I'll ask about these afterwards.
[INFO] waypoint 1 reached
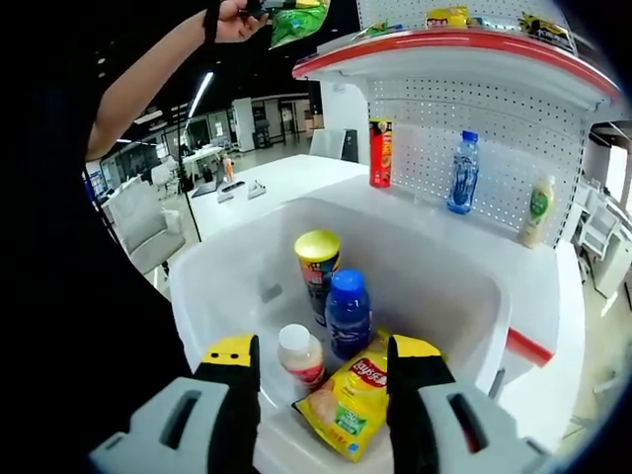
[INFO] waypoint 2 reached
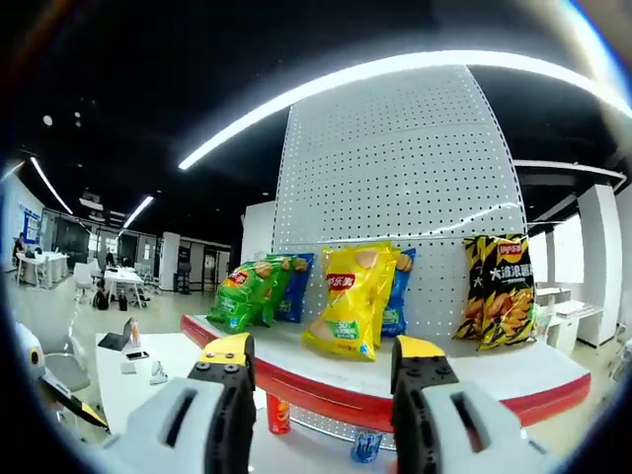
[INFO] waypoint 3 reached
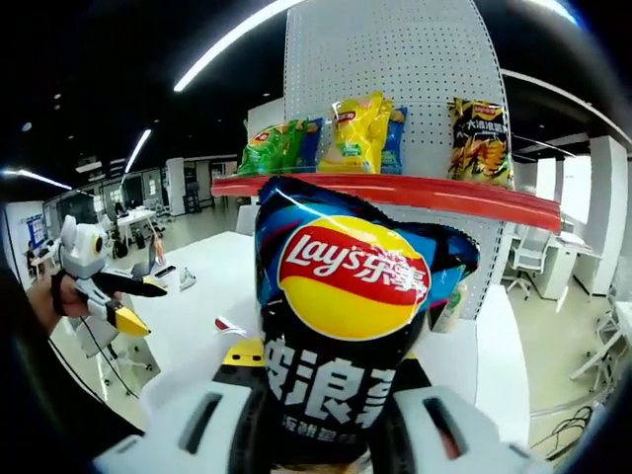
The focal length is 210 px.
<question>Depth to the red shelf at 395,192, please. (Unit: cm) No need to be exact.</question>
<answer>~24 centimeters.</answer>
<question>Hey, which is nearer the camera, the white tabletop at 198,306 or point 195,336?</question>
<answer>Point 195,336.</answer>
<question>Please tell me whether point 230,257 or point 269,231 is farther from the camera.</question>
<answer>Point 230,257.</answer>
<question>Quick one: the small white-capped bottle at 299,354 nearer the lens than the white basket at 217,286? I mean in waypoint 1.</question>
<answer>Yep.</answer>
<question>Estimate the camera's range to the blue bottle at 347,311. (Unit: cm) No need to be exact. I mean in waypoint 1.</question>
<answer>~26 centimeters.</answer>
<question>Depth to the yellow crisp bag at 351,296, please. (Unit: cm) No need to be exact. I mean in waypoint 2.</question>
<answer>~28 centimeters.</answer>
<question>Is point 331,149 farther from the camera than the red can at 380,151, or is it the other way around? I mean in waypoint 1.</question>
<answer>Point 331,149.</answer>
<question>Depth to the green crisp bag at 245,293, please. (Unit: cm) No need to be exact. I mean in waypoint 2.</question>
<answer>~38 centimeters.</answer>
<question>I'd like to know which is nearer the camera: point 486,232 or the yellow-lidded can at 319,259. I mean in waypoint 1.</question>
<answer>The yellow-lidded can at 319,259.</answer>
